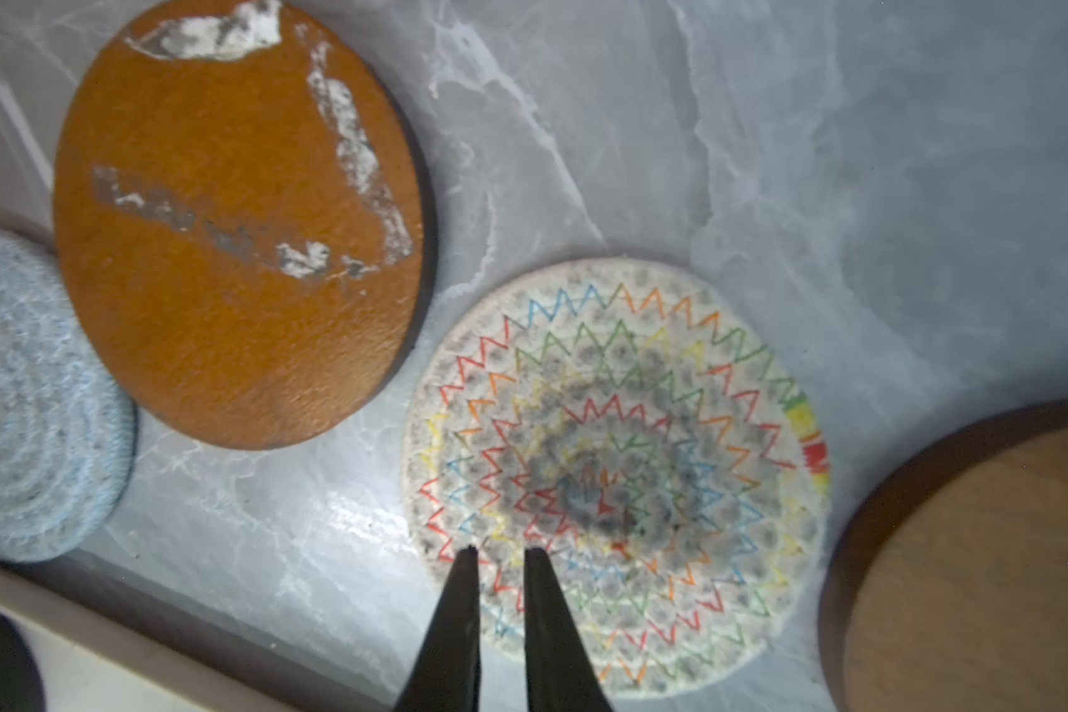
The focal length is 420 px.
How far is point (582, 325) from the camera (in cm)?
10.1
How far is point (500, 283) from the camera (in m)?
0.110
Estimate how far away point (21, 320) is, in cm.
13.2
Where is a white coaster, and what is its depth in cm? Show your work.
Location: (638, 421)
Opposite edges: (468, 309), (762, 651)
Size in pixels = sqrt((762 - 468)^2 + (651 - 309)^2) = 451 px
Real size ≈ 10.6 cm
Distance = focal length * real size / size in pixels = 420 * 10.6 / 451 = 9.9 cm
